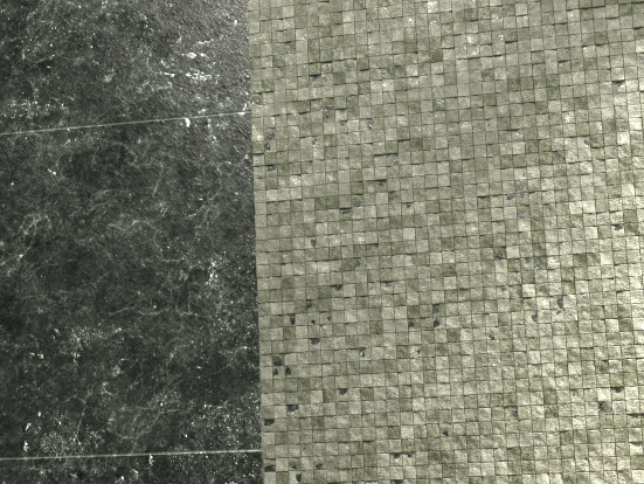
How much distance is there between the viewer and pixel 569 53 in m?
1.57

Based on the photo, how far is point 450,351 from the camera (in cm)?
158

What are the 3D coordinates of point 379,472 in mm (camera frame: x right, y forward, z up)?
(90, 1598, -357)

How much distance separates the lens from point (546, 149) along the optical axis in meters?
1.56

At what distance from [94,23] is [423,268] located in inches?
28.5

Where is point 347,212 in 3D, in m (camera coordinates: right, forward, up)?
(0.04, 1.65, 0.05)

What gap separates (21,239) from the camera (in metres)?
1.82

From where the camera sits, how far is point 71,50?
72.0 inches

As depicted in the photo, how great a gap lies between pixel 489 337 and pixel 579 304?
0.49ft

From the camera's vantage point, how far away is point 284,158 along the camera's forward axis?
5.55 feet

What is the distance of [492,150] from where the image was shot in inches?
62.6

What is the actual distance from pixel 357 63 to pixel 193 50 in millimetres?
289

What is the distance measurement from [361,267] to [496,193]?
0.80 feet

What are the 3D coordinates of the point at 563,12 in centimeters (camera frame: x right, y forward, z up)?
(38, 157, 36)

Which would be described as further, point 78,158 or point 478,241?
point 78,158

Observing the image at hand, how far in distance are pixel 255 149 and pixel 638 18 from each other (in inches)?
25.8

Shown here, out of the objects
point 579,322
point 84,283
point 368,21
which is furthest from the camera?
point 84,283

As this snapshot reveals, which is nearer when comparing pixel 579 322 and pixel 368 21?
pixel 579 322

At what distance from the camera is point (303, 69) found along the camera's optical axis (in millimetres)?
1697

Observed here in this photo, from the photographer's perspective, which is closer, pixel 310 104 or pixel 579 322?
pixel 579 322

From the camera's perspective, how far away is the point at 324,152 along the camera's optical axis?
5.49ft

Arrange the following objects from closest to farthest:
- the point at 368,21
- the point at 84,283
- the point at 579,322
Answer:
the point at 579,322
the point at 368,21
the point at 84,283

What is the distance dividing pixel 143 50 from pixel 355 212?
0.47 meters
